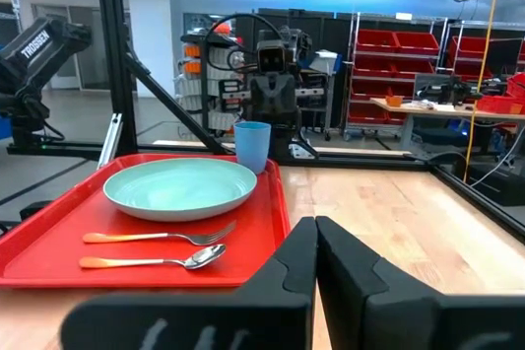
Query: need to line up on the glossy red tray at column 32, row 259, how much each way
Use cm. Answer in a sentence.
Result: Go 30.2cm to the left and 16.7cm down.
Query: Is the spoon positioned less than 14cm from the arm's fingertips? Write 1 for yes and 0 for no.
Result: 0
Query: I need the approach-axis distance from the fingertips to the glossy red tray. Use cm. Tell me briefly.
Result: Something like 21.4cm.
